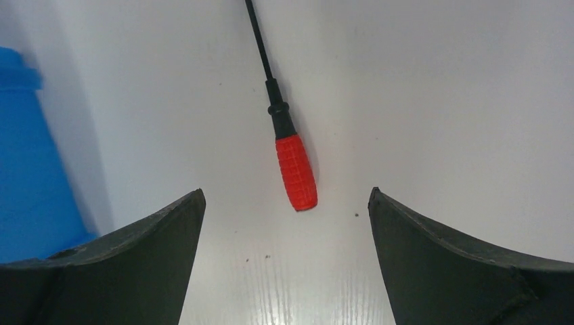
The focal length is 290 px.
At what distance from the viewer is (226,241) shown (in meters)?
0.248

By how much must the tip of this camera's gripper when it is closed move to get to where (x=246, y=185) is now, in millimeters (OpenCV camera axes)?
(-33, 2, 86)

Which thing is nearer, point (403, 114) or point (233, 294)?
point (403, 114)

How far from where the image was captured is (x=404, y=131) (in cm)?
21.9

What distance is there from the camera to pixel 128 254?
77mm

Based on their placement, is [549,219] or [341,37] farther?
[549,219]

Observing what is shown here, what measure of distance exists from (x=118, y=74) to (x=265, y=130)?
118 millimetres

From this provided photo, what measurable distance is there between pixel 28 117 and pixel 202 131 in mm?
127

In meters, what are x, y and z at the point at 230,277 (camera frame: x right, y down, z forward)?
(-0.052, 0.102, 0.257)

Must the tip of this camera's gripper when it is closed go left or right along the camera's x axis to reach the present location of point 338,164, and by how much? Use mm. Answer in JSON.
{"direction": "right", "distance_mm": 39}

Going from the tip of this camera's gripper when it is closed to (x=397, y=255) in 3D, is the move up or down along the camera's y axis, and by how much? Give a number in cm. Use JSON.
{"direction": "down", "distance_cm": 1.8}

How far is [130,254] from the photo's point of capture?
0.257 ft

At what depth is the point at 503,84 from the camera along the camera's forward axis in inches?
8.20

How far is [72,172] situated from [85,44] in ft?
0.340

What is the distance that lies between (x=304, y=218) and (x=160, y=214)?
14.9 cm

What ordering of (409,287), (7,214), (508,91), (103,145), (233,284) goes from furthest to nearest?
(233,284), (103,145), (508,91), (7,214), (409,287)

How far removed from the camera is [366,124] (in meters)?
0.219

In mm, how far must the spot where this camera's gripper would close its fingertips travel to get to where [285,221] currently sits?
97

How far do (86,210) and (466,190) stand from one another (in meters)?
0.314

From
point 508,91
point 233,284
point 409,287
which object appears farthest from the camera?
point 233,284

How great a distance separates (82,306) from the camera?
0.061m

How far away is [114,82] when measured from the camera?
21.9cm

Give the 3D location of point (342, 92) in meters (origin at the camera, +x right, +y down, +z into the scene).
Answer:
(0.039, -0.051, 0.214)

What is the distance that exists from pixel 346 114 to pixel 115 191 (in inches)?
7.79

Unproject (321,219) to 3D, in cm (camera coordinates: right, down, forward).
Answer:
(2.6, 4.6, 23.9)

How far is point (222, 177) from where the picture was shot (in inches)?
9.21

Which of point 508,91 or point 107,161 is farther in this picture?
point 107,161
